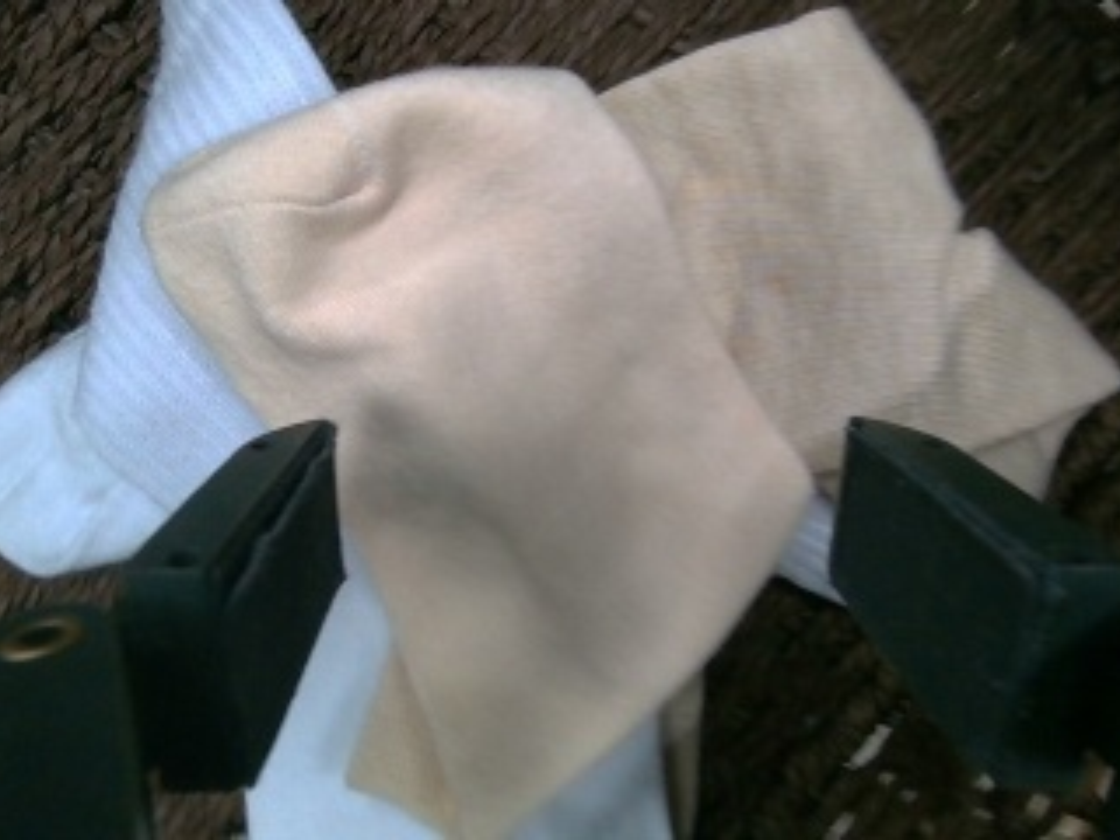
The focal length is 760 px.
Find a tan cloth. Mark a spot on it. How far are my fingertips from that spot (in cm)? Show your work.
Where the fingertips would meet: pixel (579, 470), depth ≈ 11.4 cm
Tan cloth: pixel (568, 295), depth ≈ 12.3 cm
Ahead = object depth - fingertip depth = 12.3 - 11.4 = 0.9 cm
Right of the fingertips ≈ -0.1 cm
Down from the fingertips ≈ -2.8 cm
Total distance = sqrt(ahead^2 + right^2 + down^2) = sqrt(0.9^2 + (-0.1)^2 + (-2.8)^2) = 2.9 cm
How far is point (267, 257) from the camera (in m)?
0.108
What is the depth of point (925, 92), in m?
0.165
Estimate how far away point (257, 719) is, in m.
0.071
